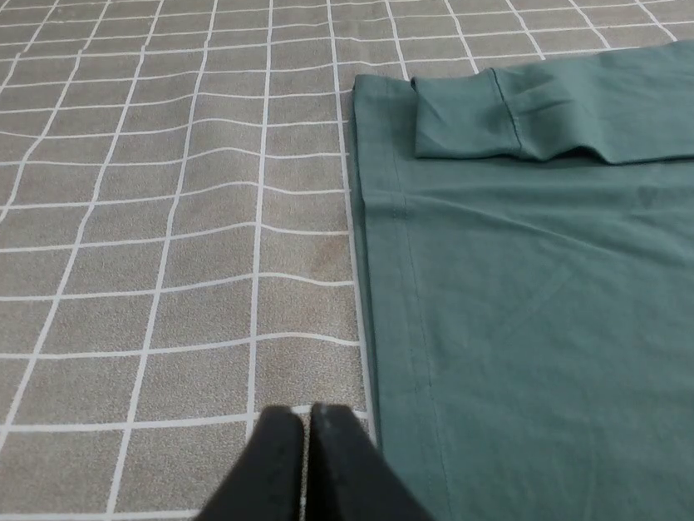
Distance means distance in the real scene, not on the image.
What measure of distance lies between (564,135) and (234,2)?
335 mm

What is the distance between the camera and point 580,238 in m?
0.370

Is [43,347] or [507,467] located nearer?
[507,467]

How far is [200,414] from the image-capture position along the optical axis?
287 millimetres

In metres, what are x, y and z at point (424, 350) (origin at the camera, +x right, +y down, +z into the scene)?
(0.032, 0.037, 0.311)

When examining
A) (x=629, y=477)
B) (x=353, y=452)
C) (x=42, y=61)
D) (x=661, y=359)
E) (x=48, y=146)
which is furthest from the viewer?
(x=42, y=61)

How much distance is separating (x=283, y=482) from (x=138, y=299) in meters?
0.267

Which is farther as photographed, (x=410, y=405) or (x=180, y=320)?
(x=180, y=320)

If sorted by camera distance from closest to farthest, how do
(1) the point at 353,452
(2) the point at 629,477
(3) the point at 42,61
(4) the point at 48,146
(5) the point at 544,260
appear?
(1) the point at 353,452 → (2) the point at 629,477 → (5) the point at 544,260 → (4) the point at 48,146 → (3) the point at 42,61

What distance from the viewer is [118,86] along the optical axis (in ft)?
1.685

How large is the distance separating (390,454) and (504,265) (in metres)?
0.121

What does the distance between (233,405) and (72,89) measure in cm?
31.9

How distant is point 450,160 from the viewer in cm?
42.5

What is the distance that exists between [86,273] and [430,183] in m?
0.184

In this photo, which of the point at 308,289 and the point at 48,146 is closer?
the point at 308,289

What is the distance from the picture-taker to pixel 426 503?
0.838 ft

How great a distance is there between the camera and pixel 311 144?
44.5 centimetres

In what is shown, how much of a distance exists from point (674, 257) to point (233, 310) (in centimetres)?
20.3

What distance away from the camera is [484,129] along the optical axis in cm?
43.7

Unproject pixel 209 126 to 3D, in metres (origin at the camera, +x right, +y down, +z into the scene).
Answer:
(-0.085, -0.083, 0.460)

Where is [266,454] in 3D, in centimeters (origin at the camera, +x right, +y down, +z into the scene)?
(-1.0, 2.5, 9.6)

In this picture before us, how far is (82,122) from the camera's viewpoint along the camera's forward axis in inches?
18.65

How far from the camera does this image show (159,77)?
524 mm
